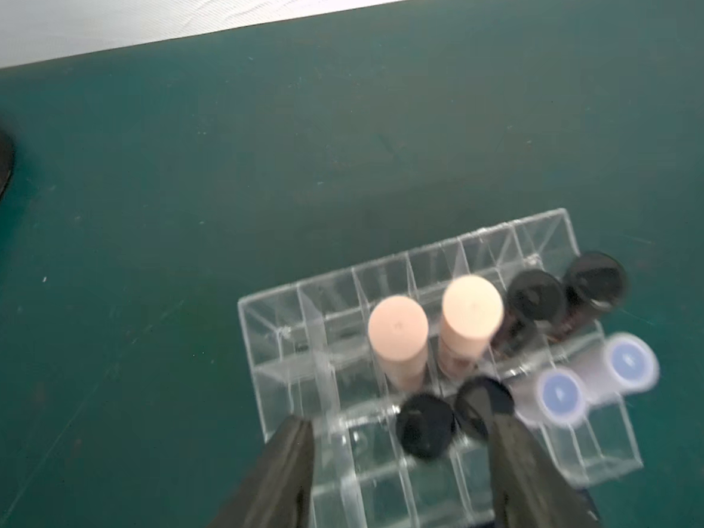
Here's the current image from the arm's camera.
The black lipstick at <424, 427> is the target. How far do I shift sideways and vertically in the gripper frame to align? Right 0.008m, then down 0.036m.
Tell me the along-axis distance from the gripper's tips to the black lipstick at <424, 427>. 0.029m.
